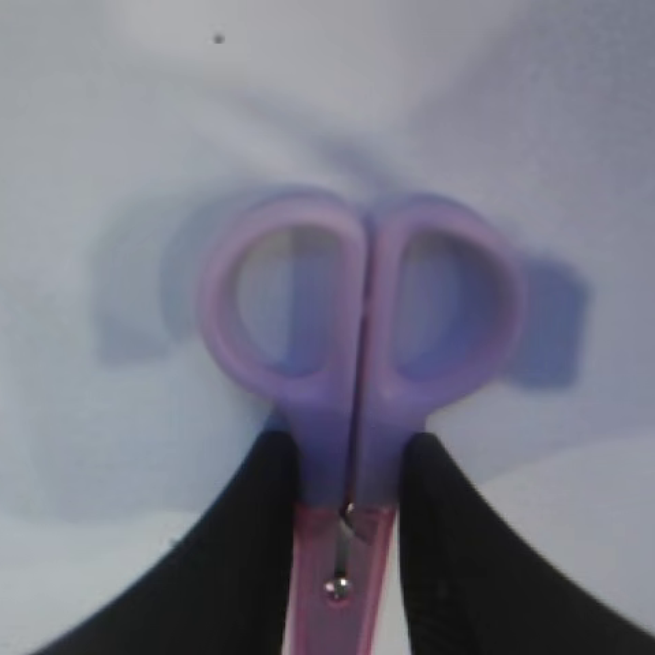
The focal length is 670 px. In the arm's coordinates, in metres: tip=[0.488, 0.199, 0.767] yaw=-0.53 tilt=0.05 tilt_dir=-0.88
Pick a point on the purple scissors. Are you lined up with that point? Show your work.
Purple scissors: at (355, 329)
Going straight down, the gripper lands at: (348, 482)
Offset right in the image ≈ 0.001 m
Offset up in the image ≈ 0.031 m
Image right, in the arm's axes = (cos(yaw), sin(yaw)) = (cos(-0.53), sin(-0.53)) = (0.863, -0.506)
Image up, in the arm's axes = (-sin(yaw), cos(yaw)) = (0.506, 0.863)
Move = offset right × image right + offset up × image up = 0.001 × (0.863, -0.506) + 0.031 × (0.506, 0.863) = (0.017, 0.026) m
Goal = tip + move = (0.488, 0.199) + (0.017, 0.026) = (0.505, 0.225) m
Length of the move = √(0.017² + 0.026²) = 0.031 m
Lined up (within 0.02 m)? 0.031 ≥ 0.02, so no
